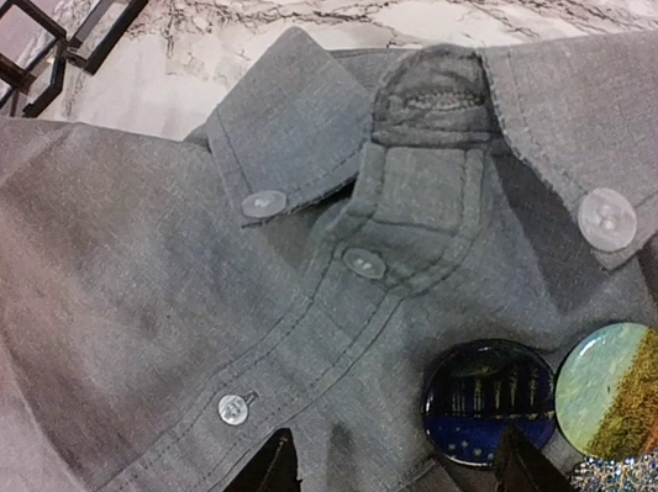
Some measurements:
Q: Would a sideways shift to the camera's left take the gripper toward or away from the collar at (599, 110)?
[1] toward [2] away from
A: [2]
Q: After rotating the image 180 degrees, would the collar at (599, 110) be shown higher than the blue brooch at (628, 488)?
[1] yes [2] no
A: [2]
